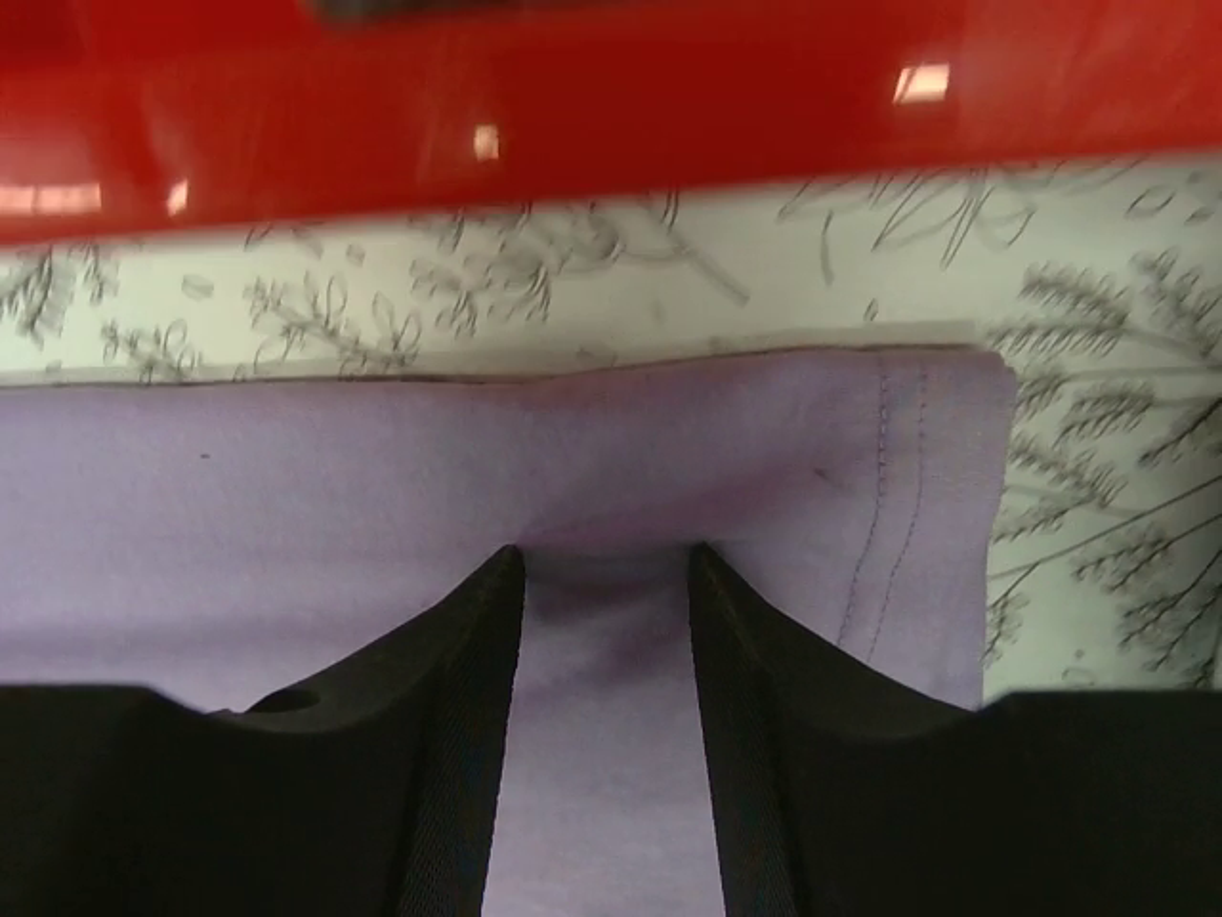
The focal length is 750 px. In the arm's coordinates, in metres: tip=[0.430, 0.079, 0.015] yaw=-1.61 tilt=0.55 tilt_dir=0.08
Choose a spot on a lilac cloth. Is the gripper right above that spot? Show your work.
Lilac cloth: at (210, 543)
Where the gripper would land: (605, 562)
Offset right in the image ≈ -0.079 m
Offset up in the image ≈ 0.004 m
Image right, in the arm's axes = (cos(yaw), sin(yaw)) = (cos(-1.61), sin(-1.61)) = (-0.039, -0.999)
Image up, in the arm's axes = (-sin(yaw), cos(yaw)) = (0.999, -0.039)
Move = offset right × image right + offset up × image up = -0.079 × (-0.039, -0.999) + 0.004 × (0.999, -0.039) = (0.007, 0.079) m
Goal = tip + move = (0.430, 0.079) + (0.007, 0.079) = (0.437, 0.158) m
Distance to move = √(0.007² + 0.079²) = 0.079 m
Lined up (within 0.02 m)? 0.079 ≥ 0.02, so no
